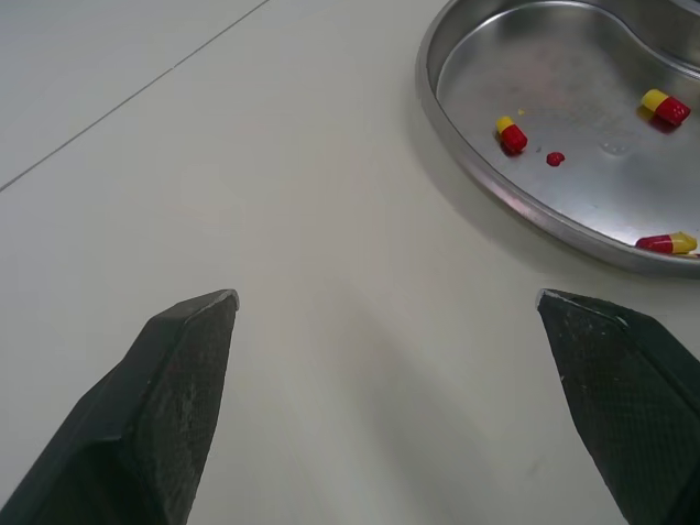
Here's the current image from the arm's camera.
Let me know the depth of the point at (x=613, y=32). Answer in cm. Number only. 20.5
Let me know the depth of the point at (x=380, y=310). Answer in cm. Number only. 17.7
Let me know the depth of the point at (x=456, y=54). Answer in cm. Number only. 22.9
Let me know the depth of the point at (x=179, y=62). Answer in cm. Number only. 30.6
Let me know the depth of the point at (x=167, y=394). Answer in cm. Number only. 6.4
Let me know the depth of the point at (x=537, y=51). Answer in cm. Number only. 21.7
